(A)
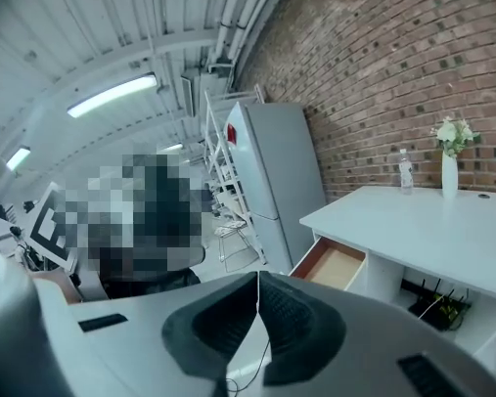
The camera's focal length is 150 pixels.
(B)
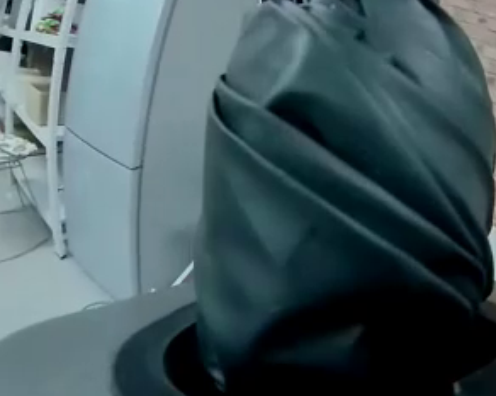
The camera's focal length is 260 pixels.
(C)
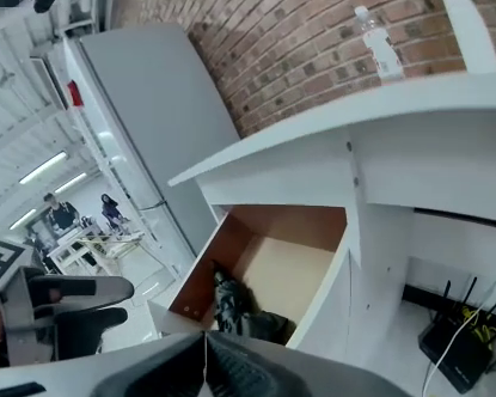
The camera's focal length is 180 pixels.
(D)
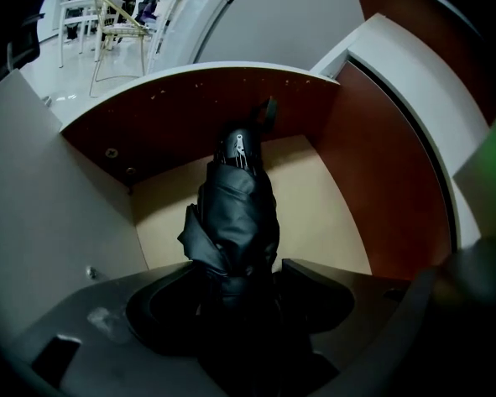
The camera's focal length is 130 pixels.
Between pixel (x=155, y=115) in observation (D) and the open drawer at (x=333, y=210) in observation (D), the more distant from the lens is the open drawer at (x=333, y=210) in observation (D).
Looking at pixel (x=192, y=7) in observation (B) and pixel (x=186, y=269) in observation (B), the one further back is pixel (x=186, y=269) in observation (B).
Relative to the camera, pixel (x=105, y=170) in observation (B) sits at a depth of 92cm.
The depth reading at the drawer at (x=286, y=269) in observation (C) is 34cm.
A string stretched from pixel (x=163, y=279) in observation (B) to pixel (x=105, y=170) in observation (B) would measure 57cm.
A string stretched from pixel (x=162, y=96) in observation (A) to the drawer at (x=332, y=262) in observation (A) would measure 338cm.
